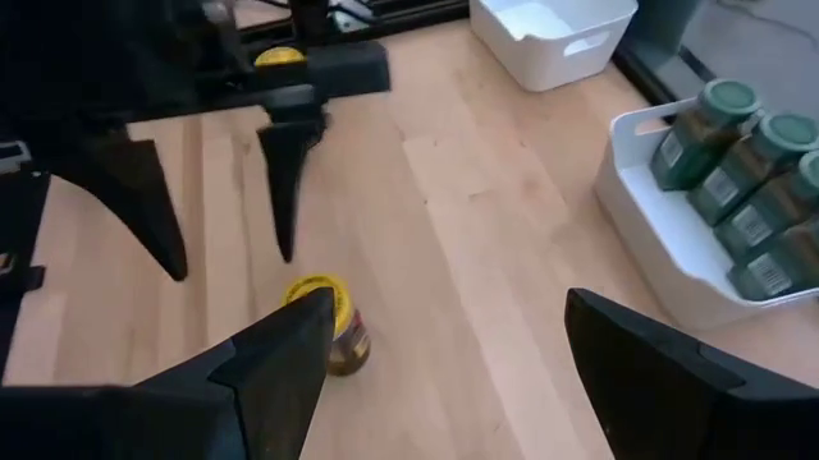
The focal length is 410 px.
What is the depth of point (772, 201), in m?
0.33
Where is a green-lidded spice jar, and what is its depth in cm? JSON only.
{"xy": [704, 133], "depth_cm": 36.2}
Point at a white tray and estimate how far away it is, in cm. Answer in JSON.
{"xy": [692, 283], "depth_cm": 31.8}
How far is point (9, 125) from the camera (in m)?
0.16
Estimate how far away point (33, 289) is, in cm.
41.5
